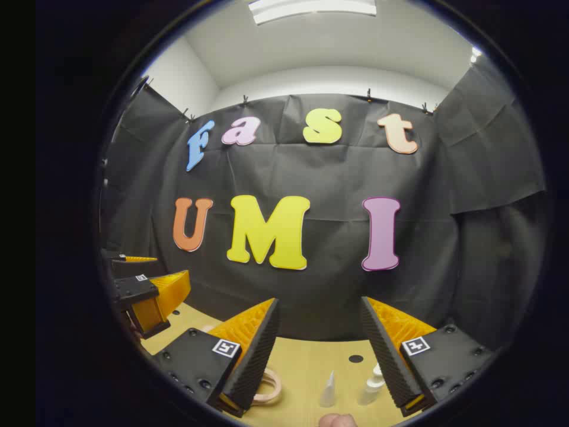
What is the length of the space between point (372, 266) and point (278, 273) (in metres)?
0.415

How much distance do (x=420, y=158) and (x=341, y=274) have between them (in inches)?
29.41

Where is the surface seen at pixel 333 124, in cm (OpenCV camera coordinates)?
(23.8, -54.3, 91.1)

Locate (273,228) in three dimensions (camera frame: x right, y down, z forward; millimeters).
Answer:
(-49, 71, 876)

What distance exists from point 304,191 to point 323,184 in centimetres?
9.2

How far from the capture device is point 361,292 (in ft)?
2.409

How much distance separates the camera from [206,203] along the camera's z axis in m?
1.028

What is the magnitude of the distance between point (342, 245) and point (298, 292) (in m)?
0.307

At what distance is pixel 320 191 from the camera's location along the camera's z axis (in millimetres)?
851

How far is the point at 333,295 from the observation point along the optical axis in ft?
2.498

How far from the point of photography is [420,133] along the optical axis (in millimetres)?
787

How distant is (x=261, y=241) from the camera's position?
87.8 centimetres

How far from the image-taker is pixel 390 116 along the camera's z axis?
2.751 feet

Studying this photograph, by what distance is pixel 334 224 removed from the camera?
31.86 inches

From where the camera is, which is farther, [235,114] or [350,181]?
[235,114]
